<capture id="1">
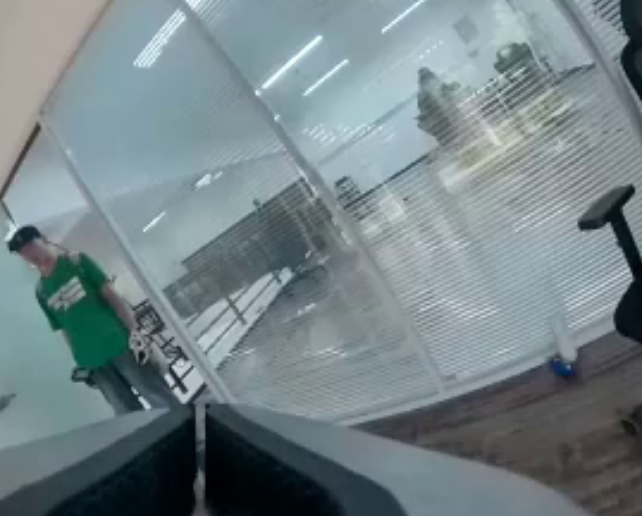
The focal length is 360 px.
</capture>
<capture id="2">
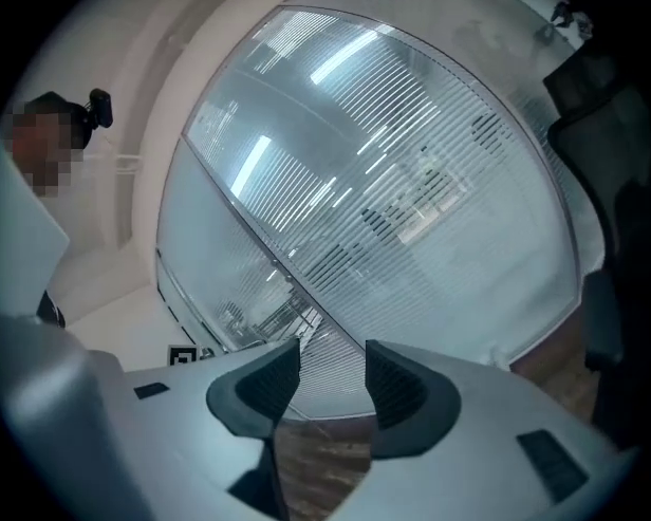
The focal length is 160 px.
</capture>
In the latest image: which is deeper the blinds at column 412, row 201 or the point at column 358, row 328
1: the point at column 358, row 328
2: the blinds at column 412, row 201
1
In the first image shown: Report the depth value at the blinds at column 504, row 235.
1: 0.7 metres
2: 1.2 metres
2
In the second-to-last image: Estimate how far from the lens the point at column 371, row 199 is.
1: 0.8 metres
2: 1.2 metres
2
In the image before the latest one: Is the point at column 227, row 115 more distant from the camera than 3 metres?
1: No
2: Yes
1
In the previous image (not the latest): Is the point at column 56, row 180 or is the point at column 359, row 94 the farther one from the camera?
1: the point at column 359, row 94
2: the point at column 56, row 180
2
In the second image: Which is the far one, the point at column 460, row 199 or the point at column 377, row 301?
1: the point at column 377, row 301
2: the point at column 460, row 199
1
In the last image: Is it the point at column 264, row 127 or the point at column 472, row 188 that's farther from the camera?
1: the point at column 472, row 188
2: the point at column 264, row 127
2
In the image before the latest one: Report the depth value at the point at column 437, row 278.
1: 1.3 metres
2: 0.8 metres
1
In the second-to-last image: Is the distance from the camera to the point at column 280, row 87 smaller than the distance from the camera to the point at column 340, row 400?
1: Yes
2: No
1
